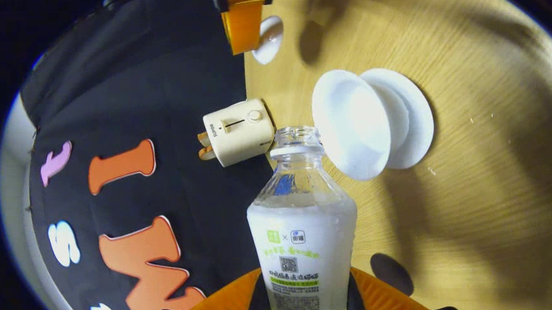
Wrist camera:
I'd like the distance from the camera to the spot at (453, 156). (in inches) about 4.9 in
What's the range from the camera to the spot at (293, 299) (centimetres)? about 8.0 cm
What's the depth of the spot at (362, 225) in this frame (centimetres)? about 30.9 cm
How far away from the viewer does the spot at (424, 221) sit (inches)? about 6.7 in
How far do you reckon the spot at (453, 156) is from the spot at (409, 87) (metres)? about 0.075 m
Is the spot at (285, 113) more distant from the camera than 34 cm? yep
